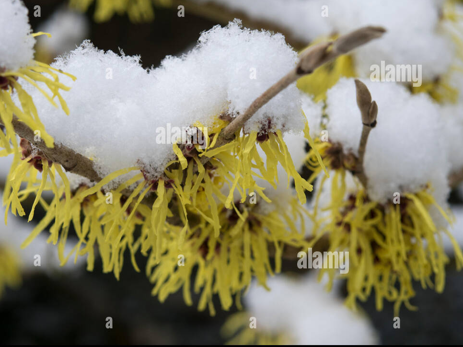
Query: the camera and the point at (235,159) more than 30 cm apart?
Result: no
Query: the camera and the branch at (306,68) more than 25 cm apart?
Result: no
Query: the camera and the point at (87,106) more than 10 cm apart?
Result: yes
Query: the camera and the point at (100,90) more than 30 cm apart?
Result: no
